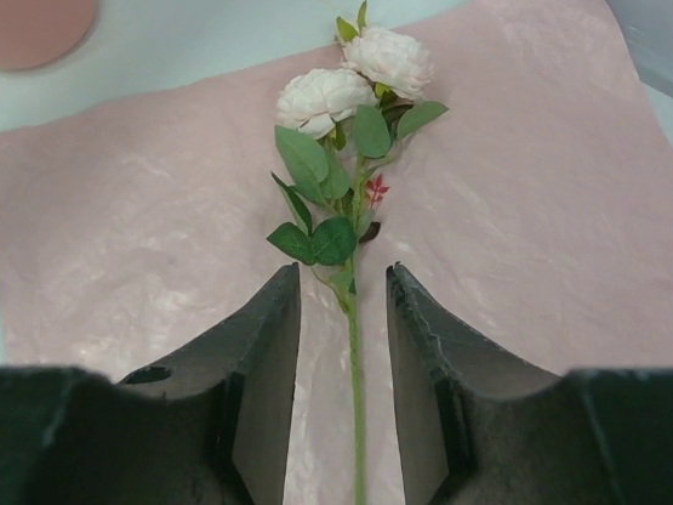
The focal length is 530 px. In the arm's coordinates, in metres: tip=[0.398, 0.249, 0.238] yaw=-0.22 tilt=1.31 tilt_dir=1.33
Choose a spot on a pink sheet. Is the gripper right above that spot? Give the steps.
Pink sheet: at (552, 226)
Where the gripper would land: (321, 375)
Gap right in the picture ≈ 0.176 m
Gap up in the picture ≈ 0.113 m
Picture right, in the arm's axes = (cos(yaw), sin(yaw)) = (cos(-0.22), sin(-0.22)) = (0.976, -0.218)
Picture up, in the arm's axes = (-sin(yaw), cos(yaw)) = (0.218, 0.976)
Move = gap right * picture right + gap up * picture up = 0.176 * (0.976, -0.218) + 0.113 * (0.218, 0.976) = (0.196, 0.072) m
New position = tip + move = (0.398, 0.249) + (0.196, 0.072) = (0.594, 0.321) m
Length of the move = sqrt(0.196^2 + 0.072^2) = 0.209 m
Lined up (within 0.02 m)? 0.209 >= 0.02, so no
